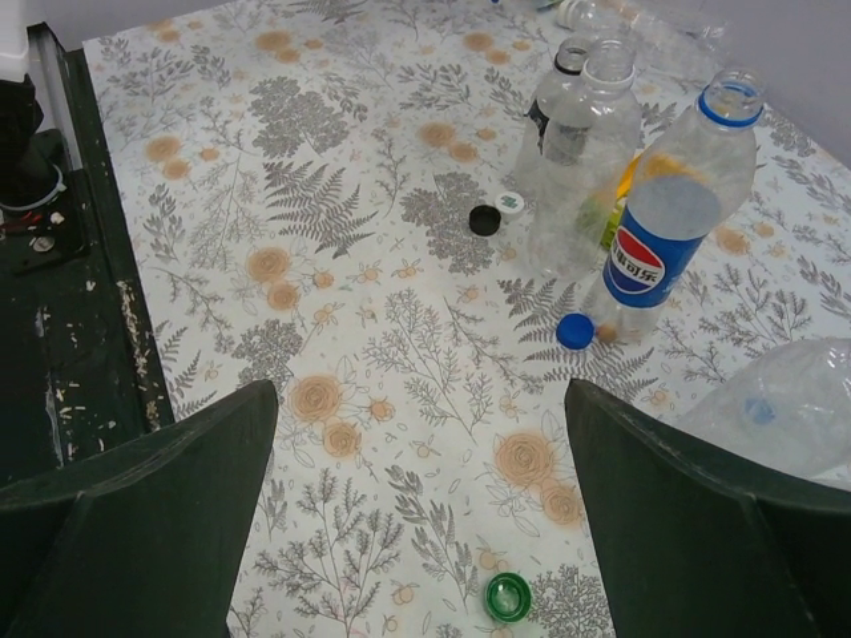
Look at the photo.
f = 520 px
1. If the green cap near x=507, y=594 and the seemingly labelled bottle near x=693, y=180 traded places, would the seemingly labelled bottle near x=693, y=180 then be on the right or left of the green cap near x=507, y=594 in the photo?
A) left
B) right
A
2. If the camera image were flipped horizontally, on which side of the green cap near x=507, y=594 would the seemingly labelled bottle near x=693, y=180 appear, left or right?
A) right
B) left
B
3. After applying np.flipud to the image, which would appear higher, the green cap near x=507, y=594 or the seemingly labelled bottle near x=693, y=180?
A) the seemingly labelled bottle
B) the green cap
B
